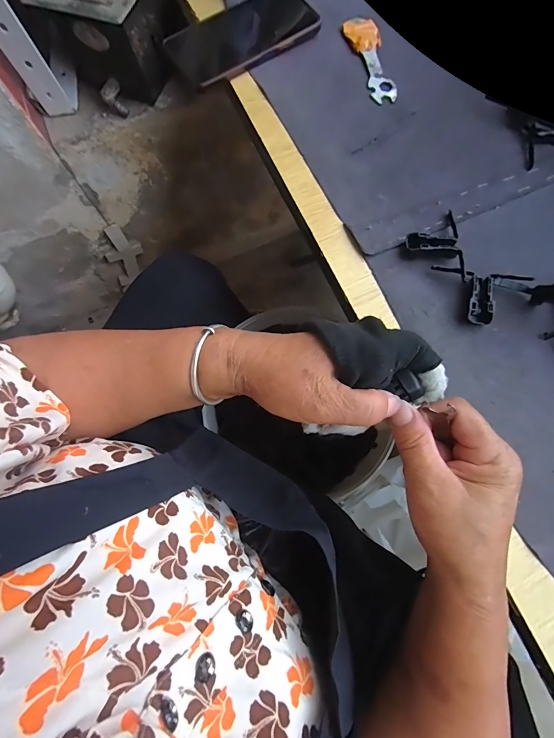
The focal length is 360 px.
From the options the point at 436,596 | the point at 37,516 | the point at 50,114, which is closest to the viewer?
the point at 37,516

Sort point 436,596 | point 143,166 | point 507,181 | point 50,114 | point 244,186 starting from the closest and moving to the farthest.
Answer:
point 436,596 < point 507,181 < point 50,114 < point 143,166 < point 244,186

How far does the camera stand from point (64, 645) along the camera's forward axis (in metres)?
0.137

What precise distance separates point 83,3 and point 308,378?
1.645ft

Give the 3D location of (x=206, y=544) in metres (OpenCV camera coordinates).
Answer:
(-0.046, 0.115, 0.233)

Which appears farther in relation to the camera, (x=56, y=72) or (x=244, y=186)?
(x=244, y=186)

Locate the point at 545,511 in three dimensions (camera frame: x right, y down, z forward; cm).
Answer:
(20.7, 11.0, 27.4)

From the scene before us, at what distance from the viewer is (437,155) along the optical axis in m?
0.361

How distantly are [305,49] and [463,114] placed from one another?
18.8cm

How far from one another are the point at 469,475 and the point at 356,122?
361 mm

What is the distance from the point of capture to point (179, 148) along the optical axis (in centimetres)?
56.1

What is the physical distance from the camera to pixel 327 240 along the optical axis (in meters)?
0.337

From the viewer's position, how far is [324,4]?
407mm

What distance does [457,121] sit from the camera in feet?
1.226

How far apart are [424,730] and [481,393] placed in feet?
0.760

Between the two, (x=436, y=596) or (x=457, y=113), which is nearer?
(x=436, y=596)

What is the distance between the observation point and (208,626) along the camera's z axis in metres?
0.202

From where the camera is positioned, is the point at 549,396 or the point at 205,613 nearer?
the point at 205,613

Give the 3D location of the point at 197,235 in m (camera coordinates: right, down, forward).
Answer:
(-0.171, -0.289, 0.771)

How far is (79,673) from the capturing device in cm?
14.5

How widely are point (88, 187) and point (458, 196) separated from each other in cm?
52.8

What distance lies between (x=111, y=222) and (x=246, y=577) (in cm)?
62.8

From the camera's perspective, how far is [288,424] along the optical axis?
0.533m
